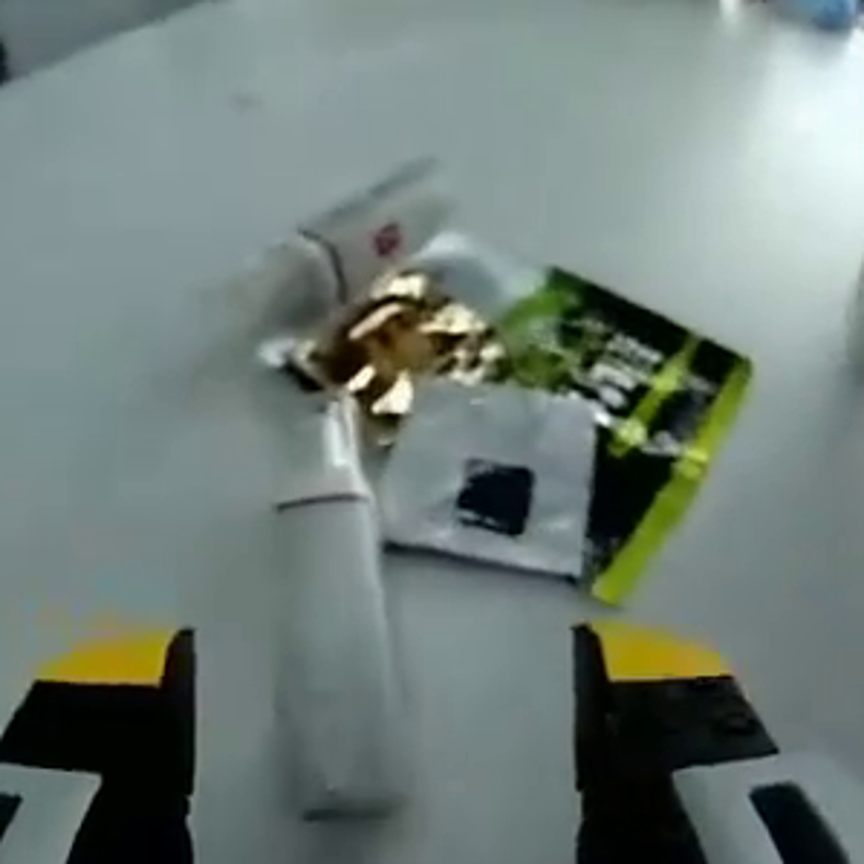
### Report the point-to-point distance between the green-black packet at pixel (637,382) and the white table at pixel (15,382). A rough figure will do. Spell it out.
twenty-seven centimetres

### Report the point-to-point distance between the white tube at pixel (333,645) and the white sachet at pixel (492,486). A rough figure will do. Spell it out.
seven centimetres

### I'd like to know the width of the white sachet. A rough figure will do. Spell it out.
six centimetres

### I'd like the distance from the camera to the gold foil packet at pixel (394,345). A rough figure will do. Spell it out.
twenty-three centimetres

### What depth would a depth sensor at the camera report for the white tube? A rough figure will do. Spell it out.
fourteen centimetres

